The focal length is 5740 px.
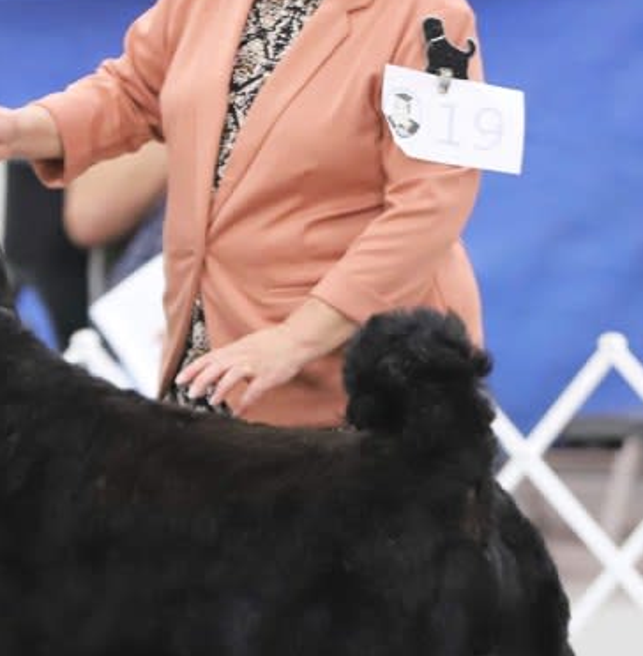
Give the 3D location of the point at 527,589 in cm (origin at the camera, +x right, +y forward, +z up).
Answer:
(23, 635, -29)

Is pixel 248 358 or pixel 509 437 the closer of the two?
pixel 248 358

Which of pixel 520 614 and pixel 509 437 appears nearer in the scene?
pixel 520 614

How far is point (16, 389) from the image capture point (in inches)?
260

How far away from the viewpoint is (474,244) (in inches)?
565

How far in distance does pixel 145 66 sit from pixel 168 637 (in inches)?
50.5

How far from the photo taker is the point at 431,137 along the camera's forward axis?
6.80 m

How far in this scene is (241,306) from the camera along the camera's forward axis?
7.06 meters

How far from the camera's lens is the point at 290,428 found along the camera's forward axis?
648 cm

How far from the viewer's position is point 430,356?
6080 mm

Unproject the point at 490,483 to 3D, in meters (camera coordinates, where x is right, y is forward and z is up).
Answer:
(0.18, 6.25, -0.17)

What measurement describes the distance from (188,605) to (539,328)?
27.1 ft

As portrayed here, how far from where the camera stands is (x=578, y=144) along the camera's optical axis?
1417cm

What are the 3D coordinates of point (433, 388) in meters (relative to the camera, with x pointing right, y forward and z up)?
(0.12, 6.10, -0.06)

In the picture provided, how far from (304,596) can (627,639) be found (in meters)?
8.33

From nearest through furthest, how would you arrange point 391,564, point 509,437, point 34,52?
point 391,564
point 509,437
point 34,52

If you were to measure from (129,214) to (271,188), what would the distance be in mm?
5078

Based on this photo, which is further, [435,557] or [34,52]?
[34,52]

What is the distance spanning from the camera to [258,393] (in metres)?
6.82

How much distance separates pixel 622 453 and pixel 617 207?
5.92ft

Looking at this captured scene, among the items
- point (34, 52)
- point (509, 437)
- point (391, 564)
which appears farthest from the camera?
point (34, 52)

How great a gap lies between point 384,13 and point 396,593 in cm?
106

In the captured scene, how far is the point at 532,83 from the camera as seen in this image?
14122mm
